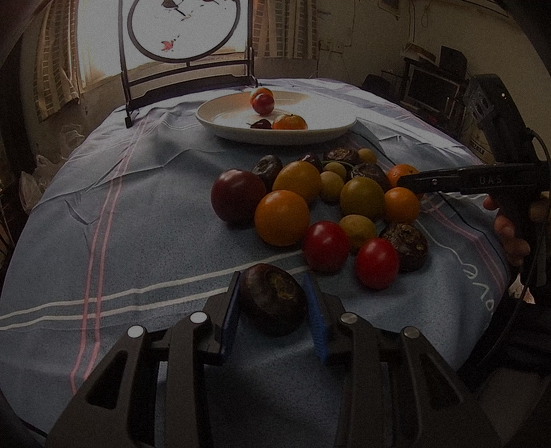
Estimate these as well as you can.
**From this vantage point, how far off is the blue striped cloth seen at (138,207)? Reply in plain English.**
Along the camera's viewing axis, the blue striped cloth seen at (138,207) is 17.7 centimetres out.

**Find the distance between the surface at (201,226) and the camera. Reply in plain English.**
The depth of the surface at (201,226) is 16.2 centimetres.

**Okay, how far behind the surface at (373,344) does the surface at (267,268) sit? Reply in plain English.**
With the surface at (373,344) set to zero depth, the surface at (267,268) sits at 4.9 centimetres.

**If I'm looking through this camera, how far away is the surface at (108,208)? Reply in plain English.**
The camera's distance to the surface at (108,208) comes out to 17.5 centimetres.

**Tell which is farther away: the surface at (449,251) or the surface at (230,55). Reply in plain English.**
Comparing how far the surface at (449,251) and the surface at (230,55) are from the camera, the farther is the surface at (230,55).

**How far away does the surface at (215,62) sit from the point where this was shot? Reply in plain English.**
The surface at (215,62) appears at a camera distance of 42.5 centimetres.

